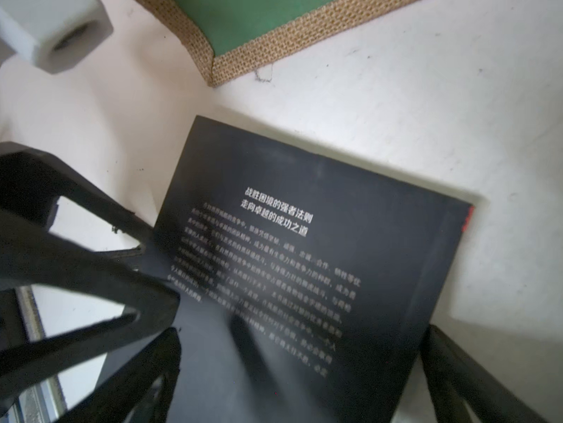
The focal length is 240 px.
(1) Distance of the spot at column 260, row 105 from the lens (millimetres)? A rough figure will do.
Solution: 141
(2) Checking: how far is the spot at column 103, row 358 from the spot at column 538, row 177 (millimetres)? A rough figure will do.
Solution: 266
(3) What's the depth of the spot at column 103, row 358 in this frame (millimetres)? A rough figure will do.
Solution: 176
(4) I need to know which is nearer the camera, the spot at column 400, row 32 or the spot at column 254, row 36.
Solution: spot at column 400, row 32
